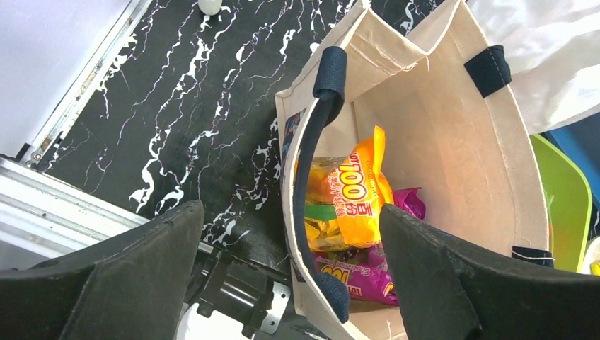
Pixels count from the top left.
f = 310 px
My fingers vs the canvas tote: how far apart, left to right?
Maybe 14.5 cm right.

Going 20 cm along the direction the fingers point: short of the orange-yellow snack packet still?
no

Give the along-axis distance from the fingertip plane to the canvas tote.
21.7 cm or so.

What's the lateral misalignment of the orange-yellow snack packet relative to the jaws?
I'd say 6.2 cm right.

